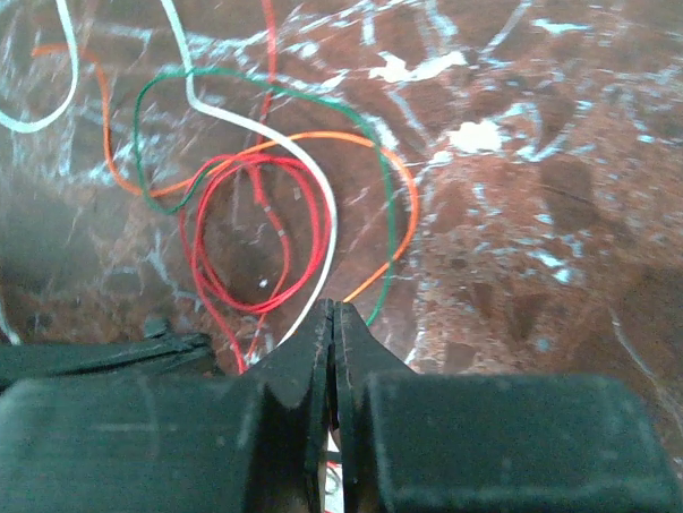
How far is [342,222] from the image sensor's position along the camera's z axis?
0.698 feet

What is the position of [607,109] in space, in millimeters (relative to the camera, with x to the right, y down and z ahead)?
(109, -60, 181)

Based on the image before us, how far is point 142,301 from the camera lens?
0.805 feet

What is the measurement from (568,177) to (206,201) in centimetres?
17.4

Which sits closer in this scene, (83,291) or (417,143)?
(417,143)

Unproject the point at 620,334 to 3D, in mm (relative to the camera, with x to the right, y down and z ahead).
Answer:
(111, 31, 177)

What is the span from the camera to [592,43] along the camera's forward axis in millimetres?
184

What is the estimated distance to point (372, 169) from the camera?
210 millimetres

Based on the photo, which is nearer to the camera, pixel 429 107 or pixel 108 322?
pixel 429 107

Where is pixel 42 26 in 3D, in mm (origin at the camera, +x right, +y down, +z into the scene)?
(-191, -147, 278)

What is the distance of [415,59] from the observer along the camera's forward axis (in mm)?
206

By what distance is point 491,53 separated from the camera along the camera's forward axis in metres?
0.196

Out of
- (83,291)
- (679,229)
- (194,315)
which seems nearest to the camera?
(679,229)

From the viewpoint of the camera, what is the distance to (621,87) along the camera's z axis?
180 mm

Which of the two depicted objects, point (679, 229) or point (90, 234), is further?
point (90, 234)

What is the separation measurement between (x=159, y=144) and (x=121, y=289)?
0.278ft

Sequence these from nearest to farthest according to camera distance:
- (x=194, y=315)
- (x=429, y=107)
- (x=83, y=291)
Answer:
(x=429, y=107), (x=194, y=315), (x=83, y=291)

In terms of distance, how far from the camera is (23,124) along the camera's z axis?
280 millimetres

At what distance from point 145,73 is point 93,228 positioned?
95 mm

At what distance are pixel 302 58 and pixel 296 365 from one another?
0.182 m

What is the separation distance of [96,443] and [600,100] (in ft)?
0.689

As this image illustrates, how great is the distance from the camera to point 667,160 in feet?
0.572

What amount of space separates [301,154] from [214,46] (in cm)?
8.2
